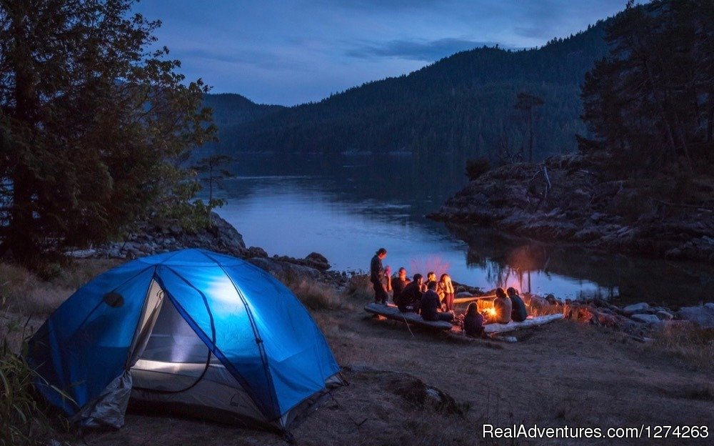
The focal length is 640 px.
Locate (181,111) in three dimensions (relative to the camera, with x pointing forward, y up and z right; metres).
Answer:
(13.16, 2.31, -3.62)

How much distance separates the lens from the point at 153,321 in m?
7.01

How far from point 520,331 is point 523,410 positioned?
18.6 feet

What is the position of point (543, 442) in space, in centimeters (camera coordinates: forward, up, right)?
(666, -229, 195)

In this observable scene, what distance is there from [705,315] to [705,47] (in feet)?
43.3

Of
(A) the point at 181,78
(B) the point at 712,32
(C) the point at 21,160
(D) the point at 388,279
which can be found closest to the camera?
(C) the point at 21,160

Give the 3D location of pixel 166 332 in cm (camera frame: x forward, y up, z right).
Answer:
(717, -123, -214)

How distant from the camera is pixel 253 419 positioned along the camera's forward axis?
643cm

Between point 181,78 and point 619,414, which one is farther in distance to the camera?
point 181,78

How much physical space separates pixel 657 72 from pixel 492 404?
1069 inches

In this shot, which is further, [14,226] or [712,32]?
[712,32]

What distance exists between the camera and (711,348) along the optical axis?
12.2 meters

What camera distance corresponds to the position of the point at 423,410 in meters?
7.05

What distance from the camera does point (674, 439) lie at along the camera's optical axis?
22.2ft

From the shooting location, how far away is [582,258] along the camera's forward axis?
108 ft

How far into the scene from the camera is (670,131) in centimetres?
2819

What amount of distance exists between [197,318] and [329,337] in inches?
191

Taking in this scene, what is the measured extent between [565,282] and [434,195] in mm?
35958

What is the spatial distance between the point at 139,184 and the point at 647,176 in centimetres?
2436

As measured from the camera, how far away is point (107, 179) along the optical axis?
10.1 metres

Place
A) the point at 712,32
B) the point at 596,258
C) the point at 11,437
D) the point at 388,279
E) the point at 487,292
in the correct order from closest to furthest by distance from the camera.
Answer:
the point at 11,437 → the point at 388,279 → the point at 487,292 → the point at 712,32 → the point at 596,258

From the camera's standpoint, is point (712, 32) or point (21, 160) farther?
point (712, 32)

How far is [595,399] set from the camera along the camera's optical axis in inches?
328
